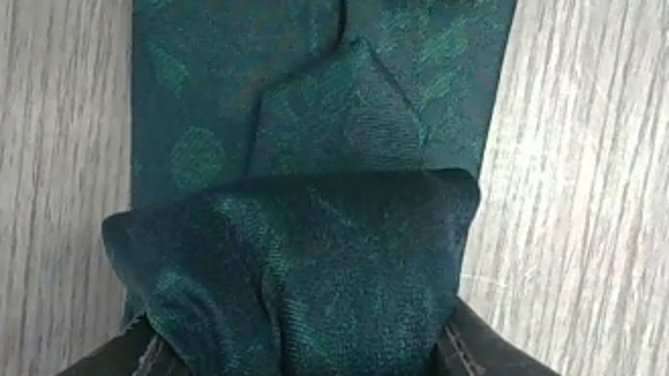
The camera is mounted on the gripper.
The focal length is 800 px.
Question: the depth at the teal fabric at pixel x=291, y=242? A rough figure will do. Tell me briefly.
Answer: Close to 12 centimeters.

